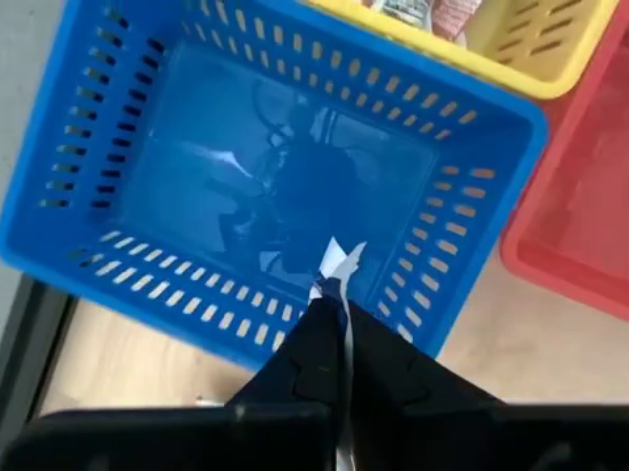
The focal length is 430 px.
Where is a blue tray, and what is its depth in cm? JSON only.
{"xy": [104, 156], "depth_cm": 17.0}
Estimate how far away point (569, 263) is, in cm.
17.5
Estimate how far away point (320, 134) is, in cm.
18.2
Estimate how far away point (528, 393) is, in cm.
19.4
